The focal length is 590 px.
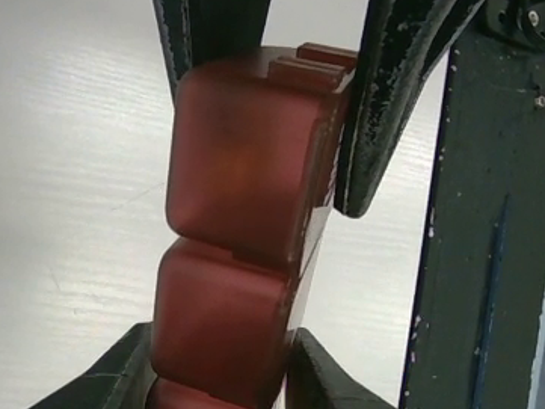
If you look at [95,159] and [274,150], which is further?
[95,159]

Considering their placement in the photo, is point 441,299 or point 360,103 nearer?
point 360,103

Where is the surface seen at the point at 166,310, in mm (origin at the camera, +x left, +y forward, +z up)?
(17, 93, -17)

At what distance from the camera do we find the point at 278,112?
3.16 inches

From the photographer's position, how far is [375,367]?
1.148 feet

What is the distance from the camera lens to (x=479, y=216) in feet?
1.300

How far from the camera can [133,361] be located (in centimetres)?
11.2

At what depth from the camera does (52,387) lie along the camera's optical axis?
0.246 metres

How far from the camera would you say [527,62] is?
417mm

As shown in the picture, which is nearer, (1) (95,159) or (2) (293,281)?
(2) (293,281)

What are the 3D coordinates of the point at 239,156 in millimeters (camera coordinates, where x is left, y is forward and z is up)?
(5, 83, 7)

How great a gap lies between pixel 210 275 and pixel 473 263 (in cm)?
33.6

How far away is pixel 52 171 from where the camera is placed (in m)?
0.248

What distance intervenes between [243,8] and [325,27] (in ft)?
0.775

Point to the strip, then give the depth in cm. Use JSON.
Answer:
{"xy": [237, 192], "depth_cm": 8.4}

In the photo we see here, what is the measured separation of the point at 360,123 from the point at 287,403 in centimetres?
6.3

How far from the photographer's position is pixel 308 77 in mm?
83
